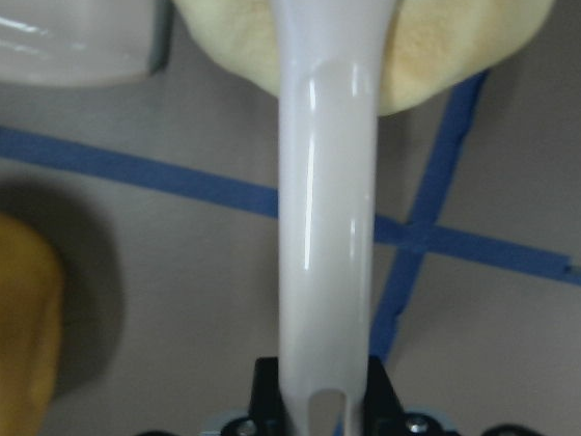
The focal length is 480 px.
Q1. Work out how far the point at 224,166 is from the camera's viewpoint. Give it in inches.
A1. 5.9 inches or so.

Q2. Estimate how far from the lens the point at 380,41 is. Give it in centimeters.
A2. Maybe 10.6 centimeters.

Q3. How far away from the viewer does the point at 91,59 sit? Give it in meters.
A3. Maybe 0.137 meters.

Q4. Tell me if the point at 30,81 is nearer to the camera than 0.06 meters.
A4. no

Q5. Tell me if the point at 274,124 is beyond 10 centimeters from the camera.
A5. yes

